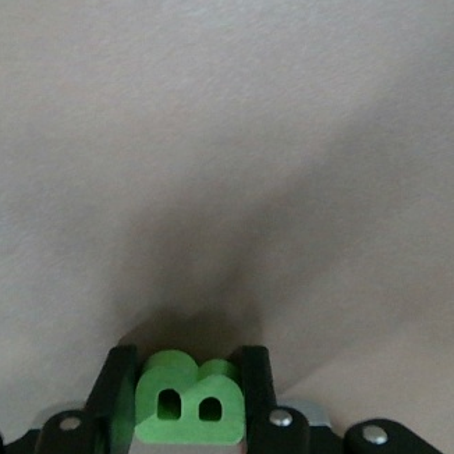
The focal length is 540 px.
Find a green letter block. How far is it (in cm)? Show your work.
Position in the image: (190, 403)
Edges: (190, 357), (190, 443)
Span in pixels = 443 − 357 = 86 px
Physical span ≈ 2.2 cm
Depth = focal length × physical span ÷ span in pixels = 540 × 2.2 ÷ 86 = 13.8 cm
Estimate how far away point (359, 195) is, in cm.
15.1
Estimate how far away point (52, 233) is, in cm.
15.0
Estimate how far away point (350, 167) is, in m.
0.150
